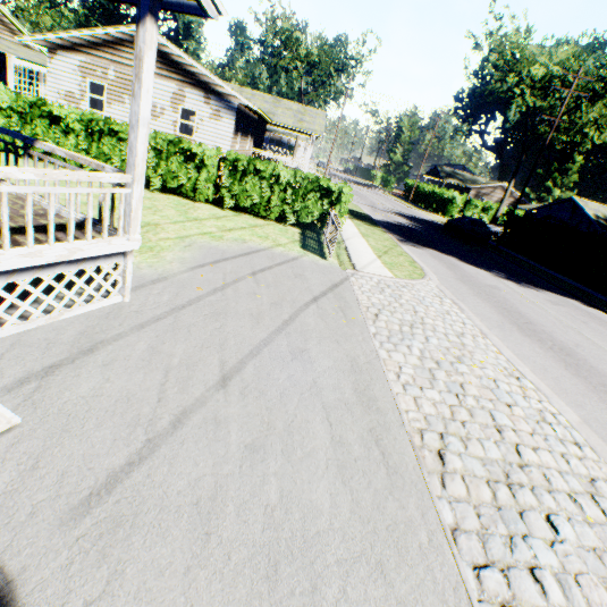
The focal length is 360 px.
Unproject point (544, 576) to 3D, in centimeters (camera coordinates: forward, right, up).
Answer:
(344, 227, -258)

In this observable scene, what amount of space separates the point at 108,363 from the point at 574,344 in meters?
11.9

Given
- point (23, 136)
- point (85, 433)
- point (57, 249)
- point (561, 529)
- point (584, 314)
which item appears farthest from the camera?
point (584, 314)

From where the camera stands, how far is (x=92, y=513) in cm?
299

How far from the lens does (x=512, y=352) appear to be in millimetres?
8593

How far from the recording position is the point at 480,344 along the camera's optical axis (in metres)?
8.49

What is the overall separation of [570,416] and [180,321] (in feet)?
22.9

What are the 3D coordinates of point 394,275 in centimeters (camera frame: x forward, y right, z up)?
(1206, 303, 95)

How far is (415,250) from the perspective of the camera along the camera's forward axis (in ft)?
59.5

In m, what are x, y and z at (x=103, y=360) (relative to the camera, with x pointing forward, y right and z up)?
(4.71, -2.57, -0.73)

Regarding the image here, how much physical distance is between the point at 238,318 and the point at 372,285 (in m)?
5.15

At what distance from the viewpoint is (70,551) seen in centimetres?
271

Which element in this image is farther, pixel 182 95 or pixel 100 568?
pixel 182 95

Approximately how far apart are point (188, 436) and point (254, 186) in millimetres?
12283

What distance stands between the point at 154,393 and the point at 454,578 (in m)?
3.61

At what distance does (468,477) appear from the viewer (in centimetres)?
442

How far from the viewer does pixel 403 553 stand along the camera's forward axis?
11.0 feet

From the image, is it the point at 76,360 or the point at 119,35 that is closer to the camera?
the point at 76,360

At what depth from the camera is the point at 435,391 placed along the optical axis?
602 centimetres

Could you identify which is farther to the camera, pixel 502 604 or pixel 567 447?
pixel 567 447

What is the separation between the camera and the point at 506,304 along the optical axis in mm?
12684

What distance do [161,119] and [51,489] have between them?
22.1 metres

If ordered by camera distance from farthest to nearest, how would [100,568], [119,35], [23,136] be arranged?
[119,35] > [23,136] > [100,568]
